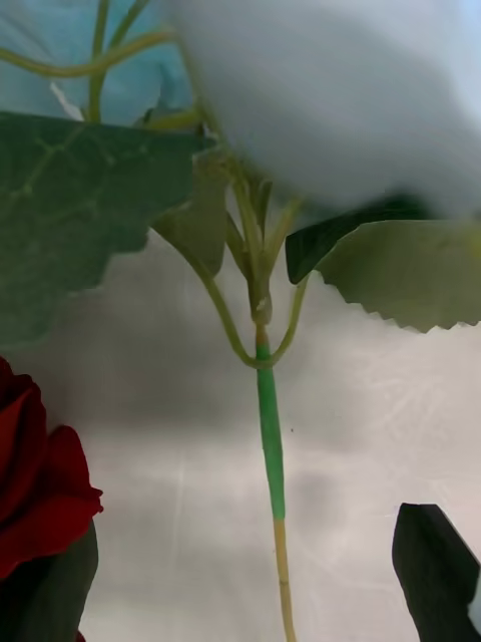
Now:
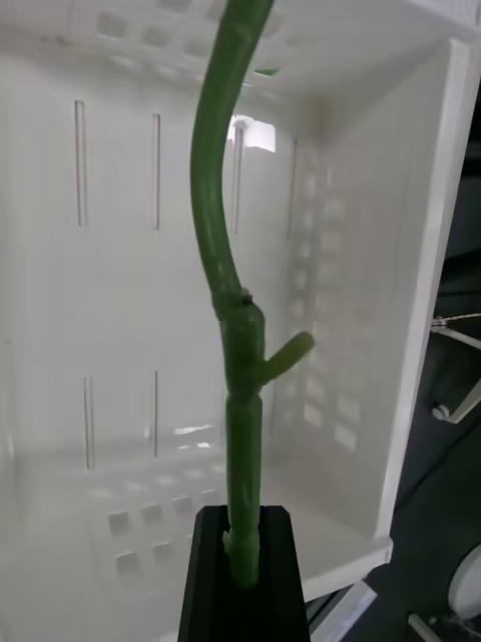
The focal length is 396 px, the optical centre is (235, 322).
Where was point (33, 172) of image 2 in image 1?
out of view
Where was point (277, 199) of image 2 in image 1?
out of view
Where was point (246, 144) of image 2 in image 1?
out of view
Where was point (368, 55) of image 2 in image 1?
out of view
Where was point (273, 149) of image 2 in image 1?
out of view
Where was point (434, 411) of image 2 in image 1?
out of view
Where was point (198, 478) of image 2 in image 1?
out of view
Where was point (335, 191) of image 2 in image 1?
out of view
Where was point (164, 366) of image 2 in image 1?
out of view
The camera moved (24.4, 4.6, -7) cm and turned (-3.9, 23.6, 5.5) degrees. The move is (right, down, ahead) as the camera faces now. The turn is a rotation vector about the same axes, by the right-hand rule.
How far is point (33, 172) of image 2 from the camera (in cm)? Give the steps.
Match in image 1: out of view, so can't triangulate
Estimated depth: about 23.8 cm
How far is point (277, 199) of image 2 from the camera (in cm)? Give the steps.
Match in image 1: out of view, so can't triangulate
Estimated depth: about 30.9 cm
